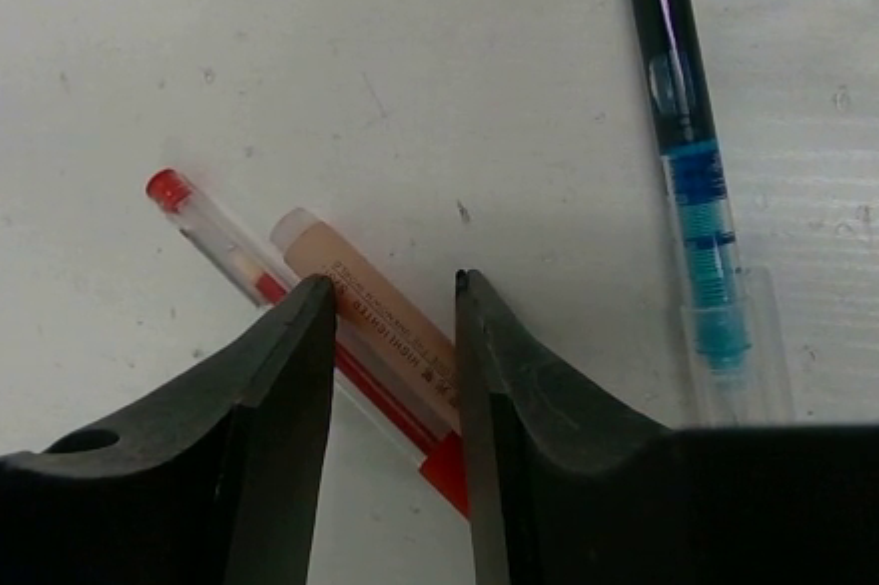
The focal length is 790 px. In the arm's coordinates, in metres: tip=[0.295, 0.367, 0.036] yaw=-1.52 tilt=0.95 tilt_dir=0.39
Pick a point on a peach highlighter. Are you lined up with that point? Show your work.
Peach highlighter: at (382, 332)
Where the gripper would land, going straight down: (411, 285)
Gap right in the picture ≈ -0.006 m
Gap up in the picture ≈ -0.010 m
Picture right, in the arm's axes = (cos(yaw), sin(yaw)) = (cos(-1.52), sin(-1.52)) = (0.051, -0.999)
Picture up, in the arm's axes = (-sin(yaw), cos(yaw)) = (0.999, 0.051)
Move = gap right × picture right + gap up × picture up = -0.006 × (0.051, -0.999) + (-0.010) × (0.999, 0.051) = (-0.010, 0.005) m
Goal = tip + move = (0.295, 0.367) + (-0.010, 0.005) = (0.285, 0.372) m
Length of the move = √((-0.010)² + 0.005²) = 0.011 m
Lined up (within 0.02 m)? 0.011 < 0.02, so yes
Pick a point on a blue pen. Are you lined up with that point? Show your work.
Blue pen: at (670, 102)
Where the gripper would land, going straight down: (411, 285)
Gap right in the picture ≈ 0.051 m
Gap up in the picture ≈ 0.032 m
Picture right, in the arm's axes = (cos(yaw), sin(yaw)) = (cos(-1.52), sin(-1.52)) = (0.051, -0.999)
Picture up, in the arm's axes = (-sin(yaw), cos(yaw)) = (0.999, 0.051)
Move = gap right × picture right + gap up × picture up = 0.051 × (0.051, -0.999) + 0.032 × (0.999, 0.051) = (0.035, -0.049) m
Goal = tip + move = (0.295, 0.367) + (0.035, -0.049) = (0.330, 0.318) m
Length of the move = √(0.035² + (-0.049)²) = 0.060 m
Lined up (within 0.02 m)? 0.060 ≥ 0.02, so no
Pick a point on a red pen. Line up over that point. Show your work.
Red pen: at (210, 230)
Where the gripper would land, going straight down: (411, 285)
Gap right in the picture ≈ -0.048 m
Gap up in the picture ≈ 0.010 m
Picture right, in the arm's axes = (cos(yaw), sin(yaw)) = (cos(-1.52), sin(-1.52)) = (0.051, -0.999)
Picture up, in the arm's axes = (-sin(yaw), cos(yaw)) = (0.999, 0.051)
Move = gap right × picture right + gap up × picture up = -0.048 × (0.051, -0.999) + 0.010 × (0.999, 0.051) = (0.008, 0.048) m
Goal = tip + move = (0.295, 0.367) + (0.008, 0.048) = (0.303, 0.415) m
Length of the move = √(0.008² + 0.048²) = 0.049 m
Already lined up (within 0.02 m)? 0.049 ≥ 0.02, so no
